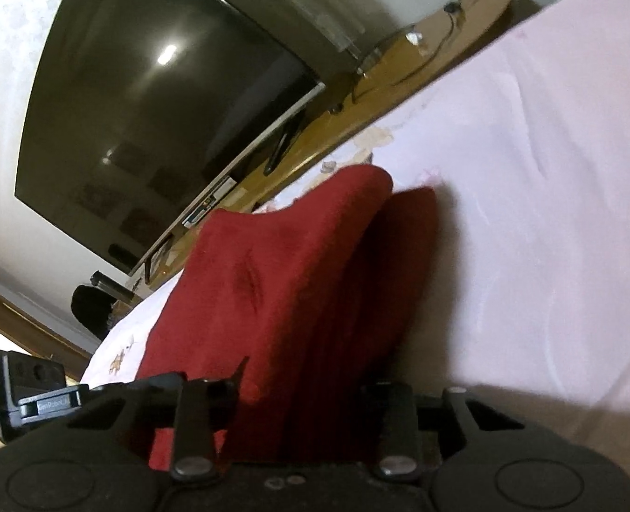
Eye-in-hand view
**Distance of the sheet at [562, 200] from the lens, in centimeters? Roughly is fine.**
Its depth is about 13 centimeters.

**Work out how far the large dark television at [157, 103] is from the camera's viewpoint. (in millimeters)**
Around 789 millimeters.

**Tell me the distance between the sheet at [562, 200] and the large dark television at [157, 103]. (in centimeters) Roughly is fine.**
roughly 92 centimeters

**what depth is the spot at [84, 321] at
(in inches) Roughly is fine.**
It's 83 inches away.

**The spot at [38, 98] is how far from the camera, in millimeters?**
The spot at [38, 98] sits about 740 millimeters away.

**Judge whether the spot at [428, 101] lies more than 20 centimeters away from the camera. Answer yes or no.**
yes

